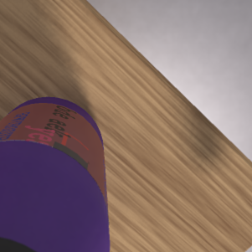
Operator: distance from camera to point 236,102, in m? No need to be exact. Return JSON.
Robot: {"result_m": 1.11}
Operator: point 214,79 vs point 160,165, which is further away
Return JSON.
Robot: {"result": "point 214,79"}
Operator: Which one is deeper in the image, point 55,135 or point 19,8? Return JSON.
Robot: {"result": "point 19,8"}
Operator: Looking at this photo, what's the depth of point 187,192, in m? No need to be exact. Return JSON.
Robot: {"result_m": 0.17}
